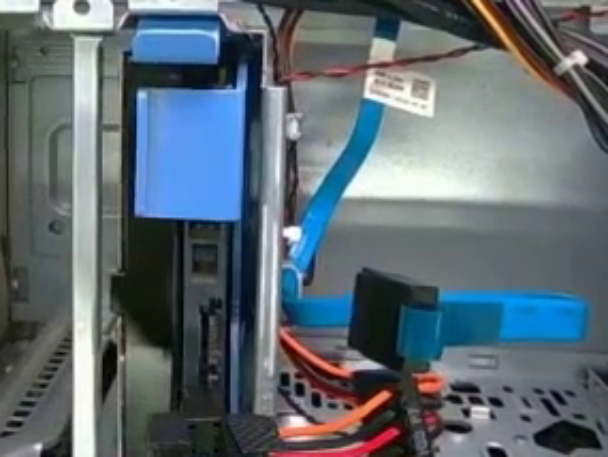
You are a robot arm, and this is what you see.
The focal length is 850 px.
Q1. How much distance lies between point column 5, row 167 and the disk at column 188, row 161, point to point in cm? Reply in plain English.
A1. I'd say 17.2 cm.

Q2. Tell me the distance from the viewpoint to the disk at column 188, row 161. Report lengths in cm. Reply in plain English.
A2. 16.7 cm, roughly.

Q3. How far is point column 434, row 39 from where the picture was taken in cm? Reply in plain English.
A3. Around 31.7 cm.

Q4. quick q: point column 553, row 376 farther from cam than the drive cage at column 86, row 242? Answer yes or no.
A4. Yes.

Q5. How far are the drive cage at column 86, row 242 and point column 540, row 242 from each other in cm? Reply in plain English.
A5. Around 21.3 cm, point to point.

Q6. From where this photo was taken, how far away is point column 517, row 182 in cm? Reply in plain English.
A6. Maybe 33.5 cm.

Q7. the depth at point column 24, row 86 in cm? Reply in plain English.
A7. 31.1 cm or so.

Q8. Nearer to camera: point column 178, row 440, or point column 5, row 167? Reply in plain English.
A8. Pretty sure it's point column 178, row 440.

